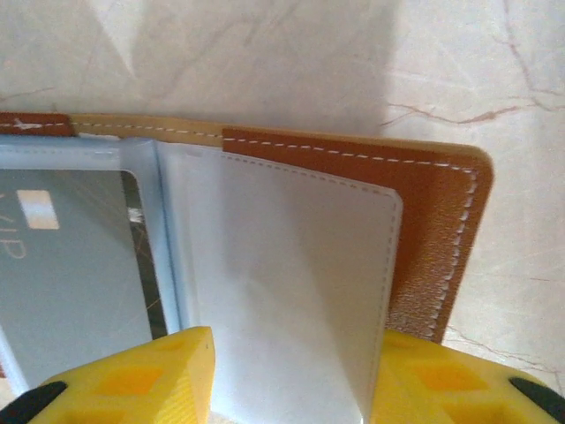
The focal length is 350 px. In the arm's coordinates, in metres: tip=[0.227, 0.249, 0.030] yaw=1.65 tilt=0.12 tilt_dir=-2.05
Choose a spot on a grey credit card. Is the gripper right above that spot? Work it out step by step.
Grey credit card: pixel (71, 274)
Spot straight below the gripper: (284, 341)
Error right in the image ~ -0.059 m
Error up in the image ~ 0.016 m
Image right, in the arm's axes = (cos(yaw), sin(yaw)) = (cos(1.65), sin(1.65)) = (-0.079, 0.997)
Image up, in the arm's axes = (-sin(yaw), cos(yaw)) = (-0.997, -0.079)
Move = error right * image right + error up * image up = -0.059 * (-0.079, 0.997) + 0.016 * (-0.997, -0.079) = (-0.011, -0.060) m
Target = tip + move = (0.227, 0.249) + (-0.011, -0.060) = (0.216, 0.189) m
Length of the move = sqrt((-0.011)**2 + (-0.060)**2) = 0.061 m
Lined up (within 0.02 m)? 0.061 >= 0.02, so no
